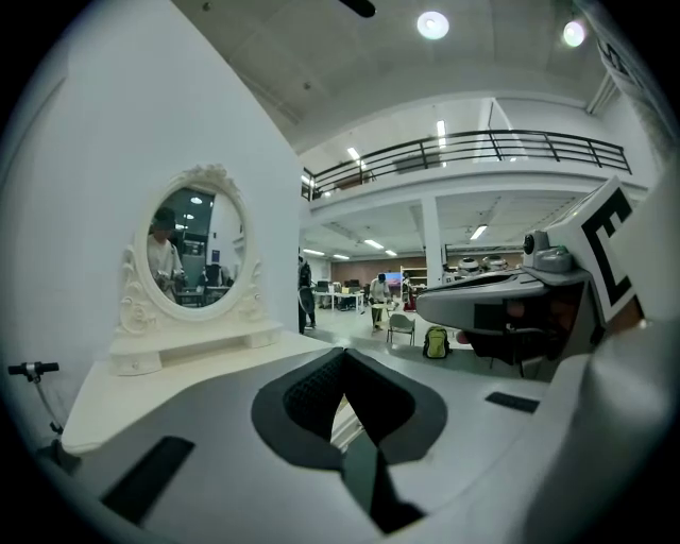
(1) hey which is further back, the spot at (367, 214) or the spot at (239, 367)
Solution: the spot at (367, 214)
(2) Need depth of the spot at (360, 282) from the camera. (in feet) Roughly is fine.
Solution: 17 feet
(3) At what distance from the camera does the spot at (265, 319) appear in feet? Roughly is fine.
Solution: 3 feet
